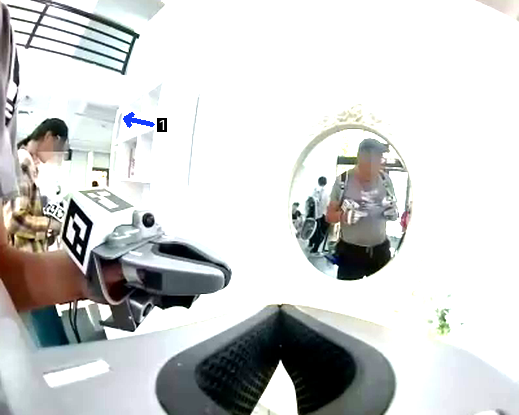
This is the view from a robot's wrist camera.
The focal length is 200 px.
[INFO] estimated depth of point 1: 1.442 metres
